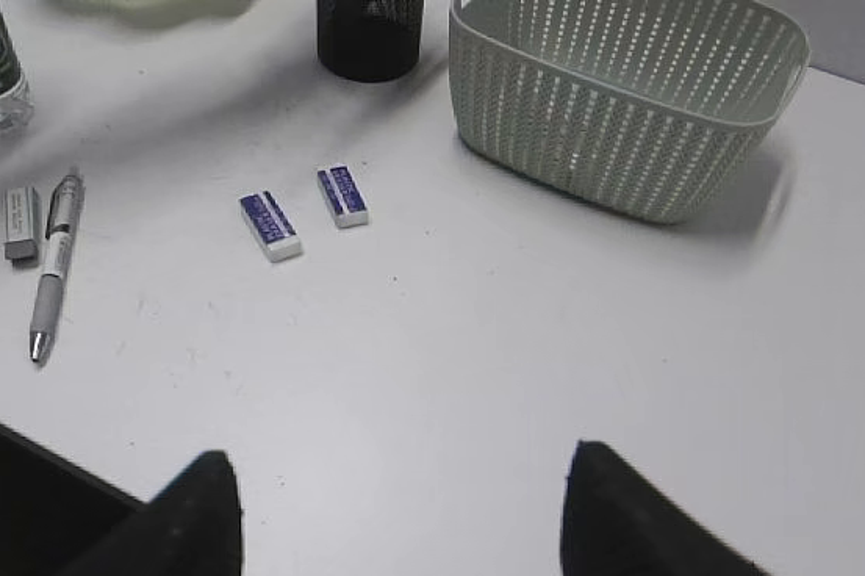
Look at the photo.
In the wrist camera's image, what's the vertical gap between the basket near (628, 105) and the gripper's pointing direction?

up: 1.8 centimeters

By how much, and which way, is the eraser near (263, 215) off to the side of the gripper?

left: 7.8 centimeters

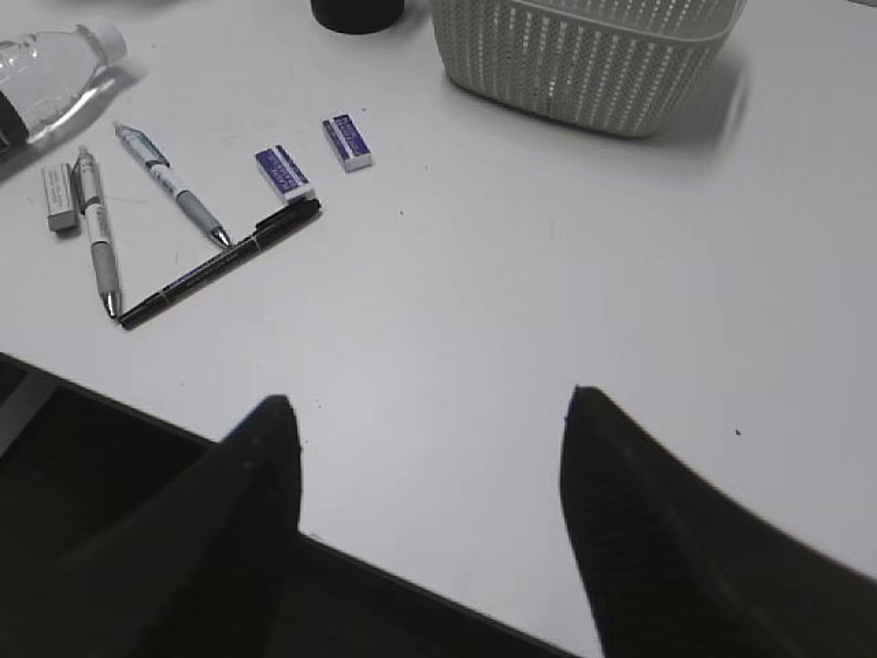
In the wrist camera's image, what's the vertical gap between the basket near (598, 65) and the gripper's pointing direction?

up: 3.4 centimeters

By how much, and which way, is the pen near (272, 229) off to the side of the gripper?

left: 9.5 centimeters

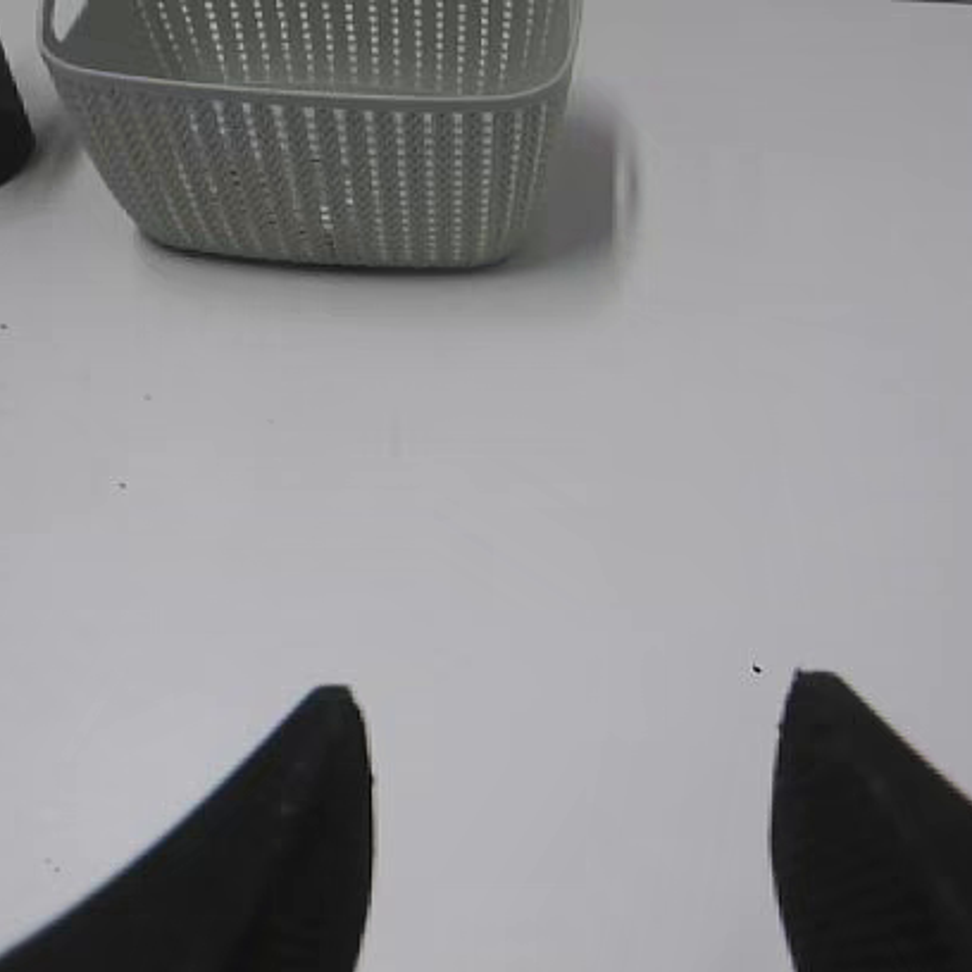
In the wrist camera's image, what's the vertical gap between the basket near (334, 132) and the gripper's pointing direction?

up: 2.6 centimeters

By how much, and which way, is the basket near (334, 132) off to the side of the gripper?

left: 8.4 centimeters

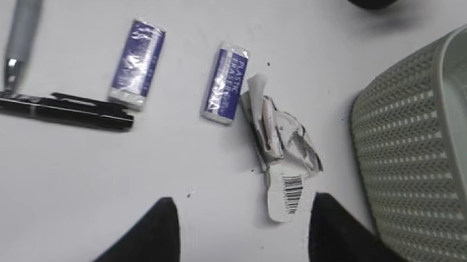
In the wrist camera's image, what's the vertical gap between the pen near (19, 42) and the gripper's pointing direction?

up: 3.8 centimeters

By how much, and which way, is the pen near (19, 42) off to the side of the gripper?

left: 11.7 centimeters

